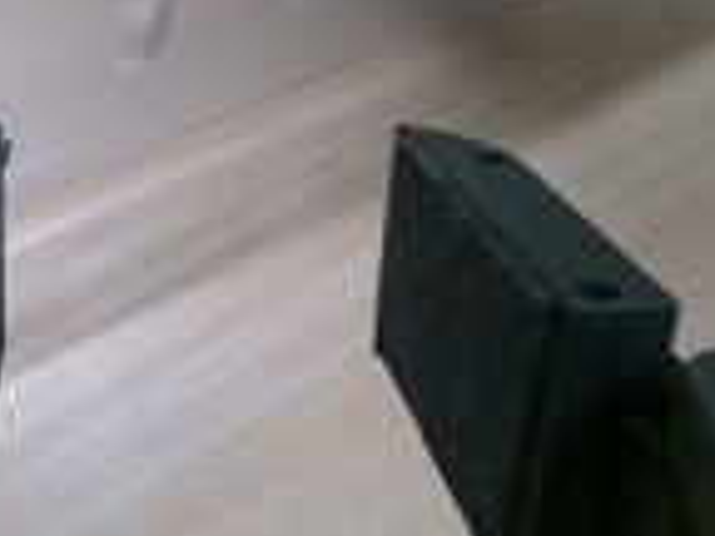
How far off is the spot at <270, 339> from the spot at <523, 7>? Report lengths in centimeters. 11.3
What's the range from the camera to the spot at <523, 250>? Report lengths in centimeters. 9.1
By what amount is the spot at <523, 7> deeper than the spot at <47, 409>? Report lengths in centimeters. 8.9
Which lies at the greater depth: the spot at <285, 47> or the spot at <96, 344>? spot at <285, 47>
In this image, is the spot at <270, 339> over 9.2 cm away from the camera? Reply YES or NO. YES.
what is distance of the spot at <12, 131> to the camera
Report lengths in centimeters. 17.2
